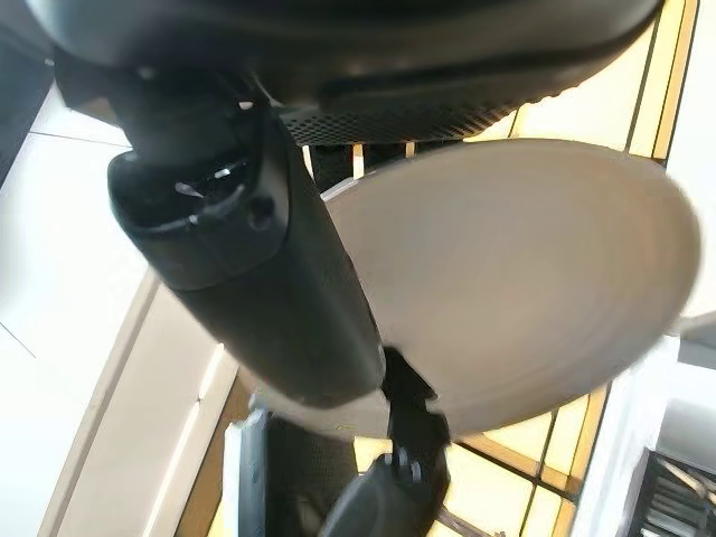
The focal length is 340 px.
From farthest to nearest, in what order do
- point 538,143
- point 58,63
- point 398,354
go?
point 398,354 → point 538,143 → point 58,63

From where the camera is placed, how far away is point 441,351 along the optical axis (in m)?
0.170

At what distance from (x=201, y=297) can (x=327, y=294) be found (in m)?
0.023

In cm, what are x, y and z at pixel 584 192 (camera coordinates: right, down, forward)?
(6.9, -2.6, 10.3)

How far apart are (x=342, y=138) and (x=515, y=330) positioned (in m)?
0.136

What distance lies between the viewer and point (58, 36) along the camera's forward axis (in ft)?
0.129

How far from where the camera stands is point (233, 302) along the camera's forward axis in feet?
0.201

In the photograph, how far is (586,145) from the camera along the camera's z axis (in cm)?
9.0

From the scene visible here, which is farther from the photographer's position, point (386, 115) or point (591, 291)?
point (591, 291)

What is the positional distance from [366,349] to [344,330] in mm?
13

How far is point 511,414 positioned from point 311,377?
0.515ft

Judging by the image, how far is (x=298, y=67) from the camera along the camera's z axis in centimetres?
4.7

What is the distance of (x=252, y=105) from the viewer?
5.1cm

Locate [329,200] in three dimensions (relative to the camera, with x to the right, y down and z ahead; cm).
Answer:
(-0.8, -2.3, 9.8)

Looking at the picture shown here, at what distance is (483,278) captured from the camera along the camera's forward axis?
0.474 ft

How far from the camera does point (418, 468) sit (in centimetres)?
11.1

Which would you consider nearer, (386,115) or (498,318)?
(386,115)
